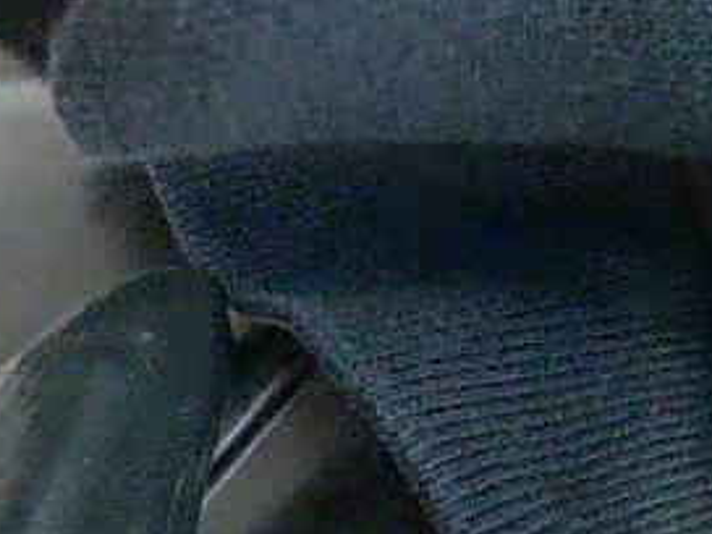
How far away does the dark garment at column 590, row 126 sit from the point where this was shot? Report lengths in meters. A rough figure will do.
0.08 meters
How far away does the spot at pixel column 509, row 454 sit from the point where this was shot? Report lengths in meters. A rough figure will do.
0.09 meters
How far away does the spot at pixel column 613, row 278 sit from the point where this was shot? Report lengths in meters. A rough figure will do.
0.09 meters
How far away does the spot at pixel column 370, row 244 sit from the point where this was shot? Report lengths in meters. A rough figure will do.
0.09 meters
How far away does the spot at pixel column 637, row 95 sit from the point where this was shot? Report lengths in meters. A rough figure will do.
0.08 meters
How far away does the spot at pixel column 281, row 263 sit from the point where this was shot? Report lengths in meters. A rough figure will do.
0.09 meters
